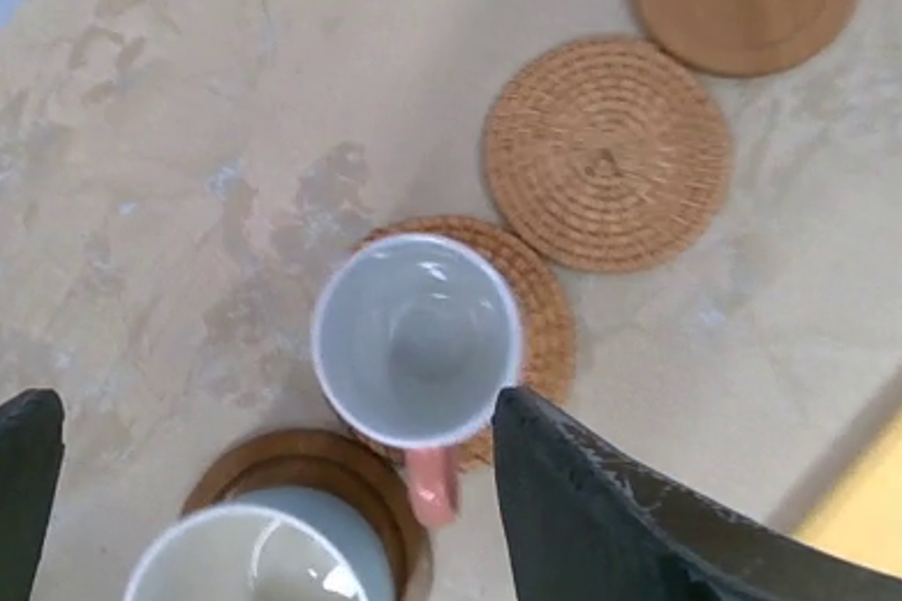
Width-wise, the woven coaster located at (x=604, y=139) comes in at 0.100 m.
